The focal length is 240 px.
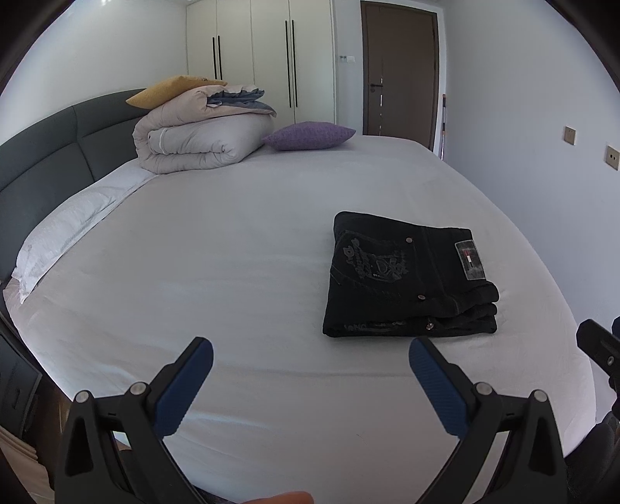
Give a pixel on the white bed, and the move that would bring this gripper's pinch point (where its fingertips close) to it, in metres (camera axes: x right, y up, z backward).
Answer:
[233,271], offset (-0.122, 0.027, -0.241)

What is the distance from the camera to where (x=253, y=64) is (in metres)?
1.669

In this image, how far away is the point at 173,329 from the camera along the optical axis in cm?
28.7

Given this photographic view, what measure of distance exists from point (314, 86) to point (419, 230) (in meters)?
2.178

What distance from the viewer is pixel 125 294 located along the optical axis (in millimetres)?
352

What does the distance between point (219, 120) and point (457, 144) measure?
226.0cm

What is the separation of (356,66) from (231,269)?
2.792m

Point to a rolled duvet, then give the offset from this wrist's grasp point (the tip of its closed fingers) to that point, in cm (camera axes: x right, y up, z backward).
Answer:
(194, 144), offset (-51.3, 58.2, -74.5)

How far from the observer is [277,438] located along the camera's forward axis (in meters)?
0.181

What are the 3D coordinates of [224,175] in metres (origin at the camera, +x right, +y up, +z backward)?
(-0.303, 0.326, -0.769)

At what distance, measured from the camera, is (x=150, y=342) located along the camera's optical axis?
0.271m

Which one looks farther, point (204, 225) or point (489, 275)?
point (204, 225)

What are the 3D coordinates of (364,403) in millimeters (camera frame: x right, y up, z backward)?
(54, -135, -205)

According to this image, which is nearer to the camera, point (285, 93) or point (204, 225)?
point (204, 225)

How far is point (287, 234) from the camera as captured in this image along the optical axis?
17.62 inches

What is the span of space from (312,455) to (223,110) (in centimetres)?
116.7

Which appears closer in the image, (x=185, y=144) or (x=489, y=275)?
(x=489, y=275)

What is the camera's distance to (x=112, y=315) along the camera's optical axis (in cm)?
31.2

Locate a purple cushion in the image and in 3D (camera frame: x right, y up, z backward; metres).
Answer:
(310, 136), at (0.005, 0.592, -0.972)

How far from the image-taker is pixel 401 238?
13.47 inches
